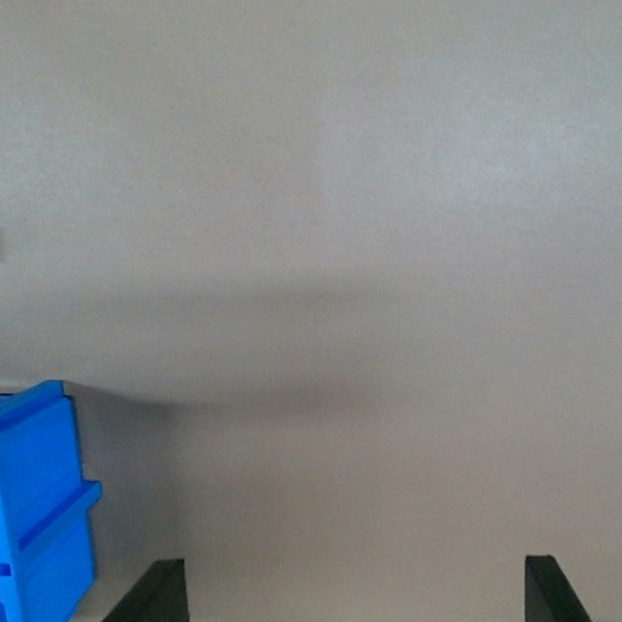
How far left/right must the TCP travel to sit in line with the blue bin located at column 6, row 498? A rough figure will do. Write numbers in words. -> left: three hundred ten millimetres
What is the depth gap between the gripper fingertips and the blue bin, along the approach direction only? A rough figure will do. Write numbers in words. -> three hundred five millimetres
